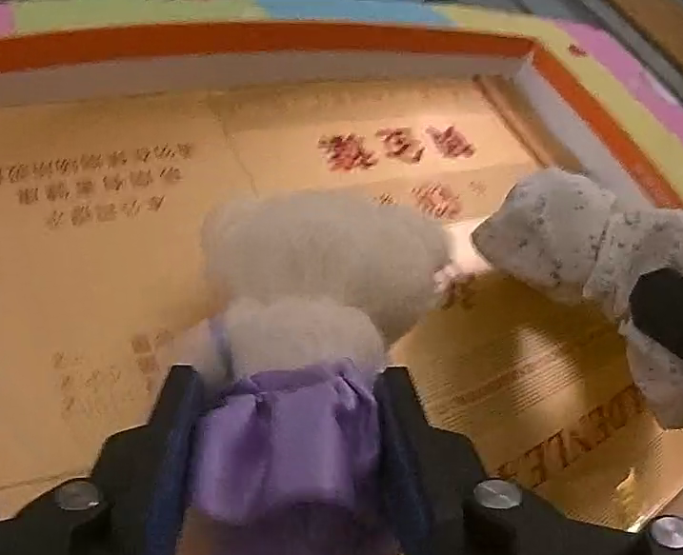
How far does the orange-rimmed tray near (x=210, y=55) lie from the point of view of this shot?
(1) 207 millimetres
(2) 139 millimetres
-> (1) 207 millimetres
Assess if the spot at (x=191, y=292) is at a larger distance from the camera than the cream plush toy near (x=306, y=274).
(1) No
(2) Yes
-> (2) Yes
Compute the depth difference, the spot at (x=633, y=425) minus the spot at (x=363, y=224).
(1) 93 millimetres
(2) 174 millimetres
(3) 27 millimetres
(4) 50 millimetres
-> (4) 50 millimetres
